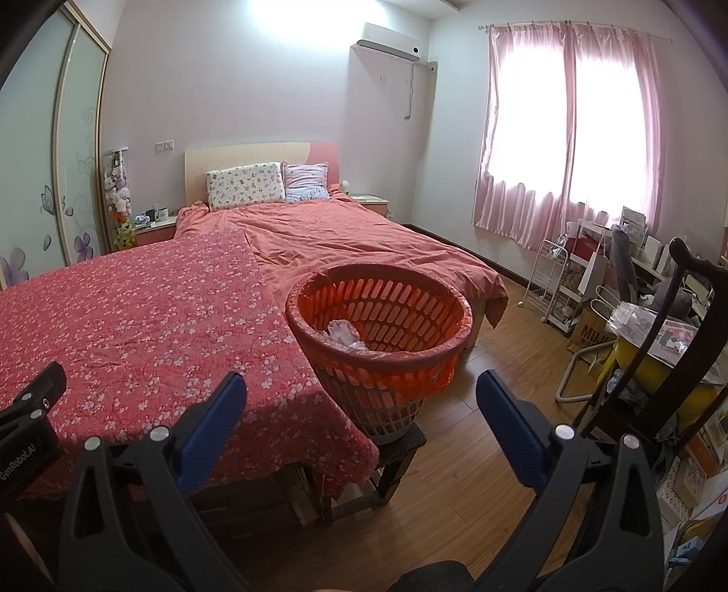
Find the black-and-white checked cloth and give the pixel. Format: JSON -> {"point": null}
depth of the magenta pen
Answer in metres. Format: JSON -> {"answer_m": null}
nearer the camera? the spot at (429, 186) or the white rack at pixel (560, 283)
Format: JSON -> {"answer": "white rack at pixel (560, 283)"}
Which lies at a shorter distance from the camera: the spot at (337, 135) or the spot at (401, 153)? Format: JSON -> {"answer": "spot at (337, 135)"}
